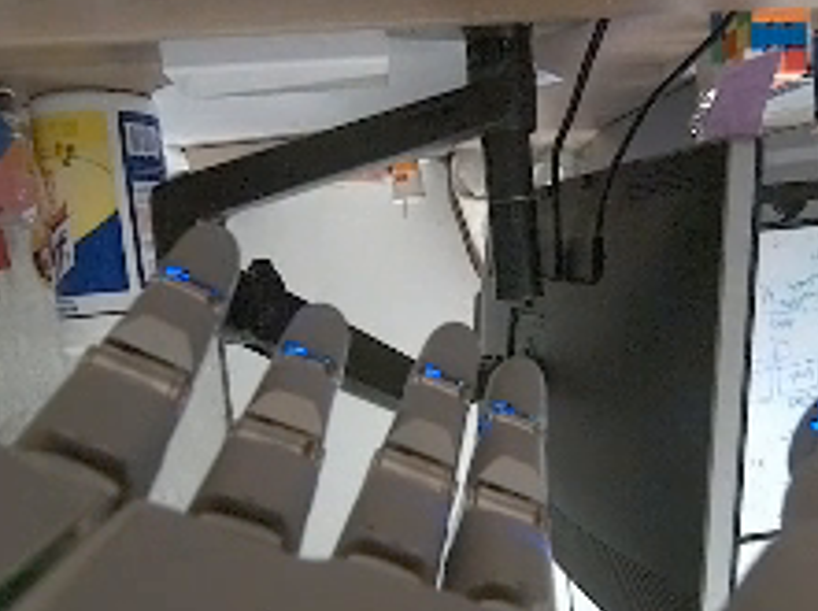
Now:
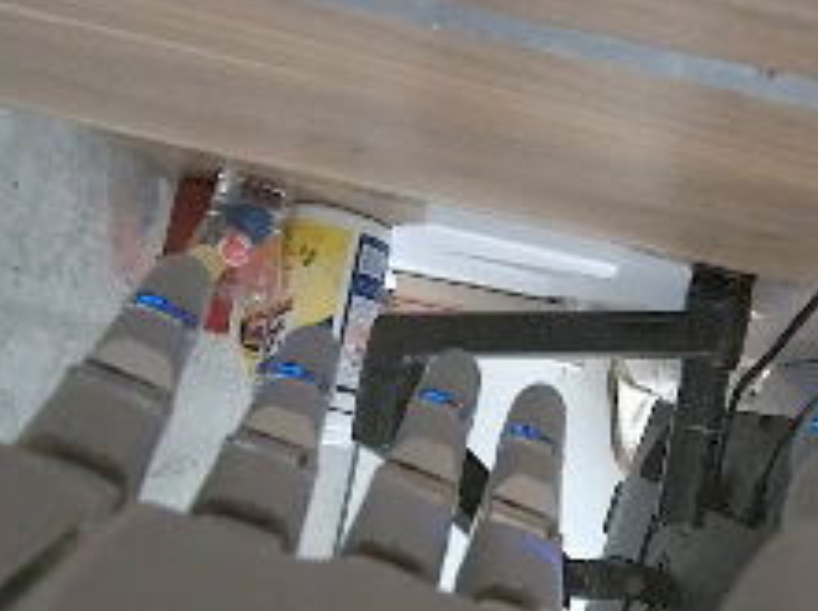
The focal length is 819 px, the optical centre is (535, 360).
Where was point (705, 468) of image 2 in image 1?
[531, 237]
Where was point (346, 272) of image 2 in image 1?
[115, 158]
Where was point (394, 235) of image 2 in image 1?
[155, 103]
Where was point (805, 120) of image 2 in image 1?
out of view
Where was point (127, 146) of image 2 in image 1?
out of view
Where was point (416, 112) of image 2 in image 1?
out of view
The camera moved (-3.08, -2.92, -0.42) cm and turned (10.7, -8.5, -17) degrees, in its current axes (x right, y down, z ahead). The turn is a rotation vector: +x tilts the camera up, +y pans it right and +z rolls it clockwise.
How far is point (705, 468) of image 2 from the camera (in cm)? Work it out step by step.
Match in image 1: (531, 237)
Lens distortion: small, but non-square pixels can throw off triangulation
Depth by eye: about 56.7 cm
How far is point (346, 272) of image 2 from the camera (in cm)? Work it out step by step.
Match in image 1: (115, 158)
Lens distortion: small, but non-square pixels can throw off triangulation
Depth by eye: about 77.7 cm
